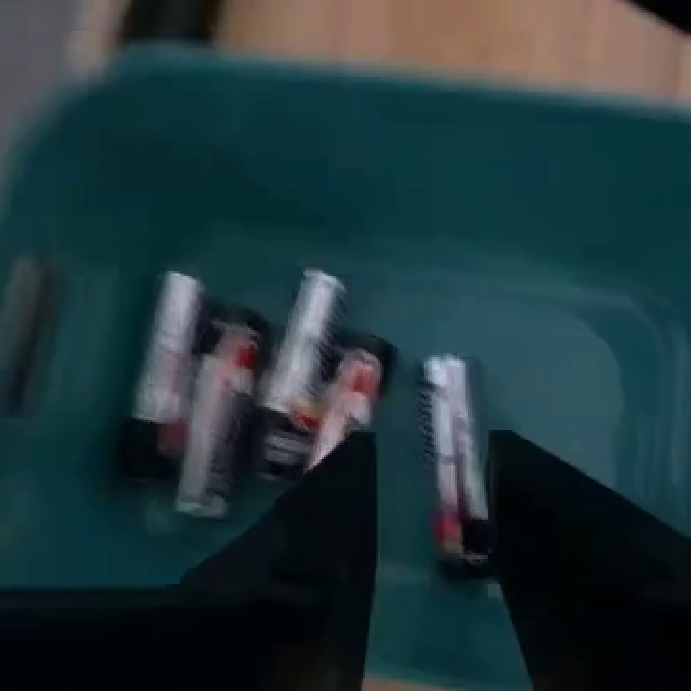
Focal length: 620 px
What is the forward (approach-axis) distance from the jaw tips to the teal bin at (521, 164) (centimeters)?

3.4

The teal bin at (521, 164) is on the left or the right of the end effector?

right

